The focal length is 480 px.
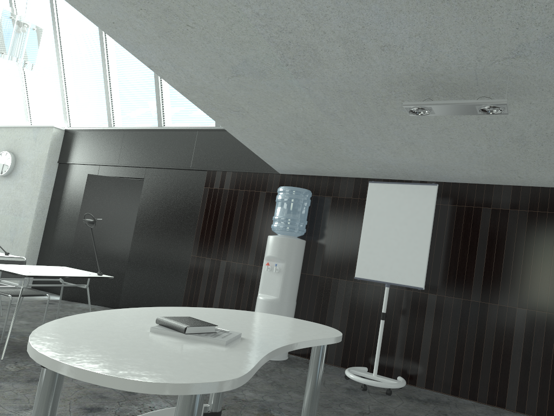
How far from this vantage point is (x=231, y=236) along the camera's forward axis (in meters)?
5.81

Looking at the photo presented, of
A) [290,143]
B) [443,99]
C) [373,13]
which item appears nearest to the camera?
[373,13]

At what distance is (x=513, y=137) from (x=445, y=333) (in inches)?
77.8

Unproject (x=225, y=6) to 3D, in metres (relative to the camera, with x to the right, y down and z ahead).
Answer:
(-0.29, -1.16, 2.77)

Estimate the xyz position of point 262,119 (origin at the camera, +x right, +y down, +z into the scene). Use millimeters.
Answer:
(-125, -773, 4193)

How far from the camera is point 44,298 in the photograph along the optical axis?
21.9 feet

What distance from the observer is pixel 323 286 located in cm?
516

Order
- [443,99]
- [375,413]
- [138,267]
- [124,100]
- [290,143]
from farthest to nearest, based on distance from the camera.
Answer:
[124,100] > [138,267] > [290,143] > [375,413] > [443,99]

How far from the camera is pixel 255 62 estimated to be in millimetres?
3288

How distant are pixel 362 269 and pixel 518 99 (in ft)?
7.03

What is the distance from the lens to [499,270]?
172 inches

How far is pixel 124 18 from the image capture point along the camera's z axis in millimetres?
3105

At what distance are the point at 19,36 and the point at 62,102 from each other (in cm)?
428

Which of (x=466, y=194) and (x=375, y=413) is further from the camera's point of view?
(x=466, y=194)

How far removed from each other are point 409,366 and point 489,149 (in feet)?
7.21

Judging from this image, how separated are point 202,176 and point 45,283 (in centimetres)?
316

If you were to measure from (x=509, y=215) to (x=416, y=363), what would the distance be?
1.65 metres

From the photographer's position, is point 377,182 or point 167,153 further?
point 167,153

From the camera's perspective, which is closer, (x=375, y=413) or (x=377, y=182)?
(x=375, y=413)

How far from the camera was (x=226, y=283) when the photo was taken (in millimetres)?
5744

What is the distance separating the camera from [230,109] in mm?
4125

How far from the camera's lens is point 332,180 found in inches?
209

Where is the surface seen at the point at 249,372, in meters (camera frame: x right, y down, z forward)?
(-0.08, 0.49, 1.44)
